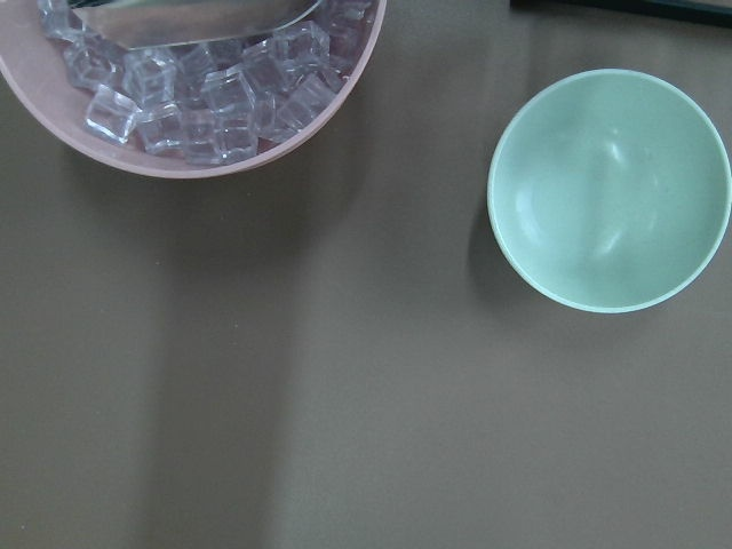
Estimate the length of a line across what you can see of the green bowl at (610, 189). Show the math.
Real span ≈ 13.7 cm
Edge pixels: (609, 69), (609, 312)
Span in pixels = 312 - 69 = 243 px
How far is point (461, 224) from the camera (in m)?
0.355
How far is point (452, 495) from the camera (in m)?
0.358
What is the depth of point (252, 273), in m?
0.355
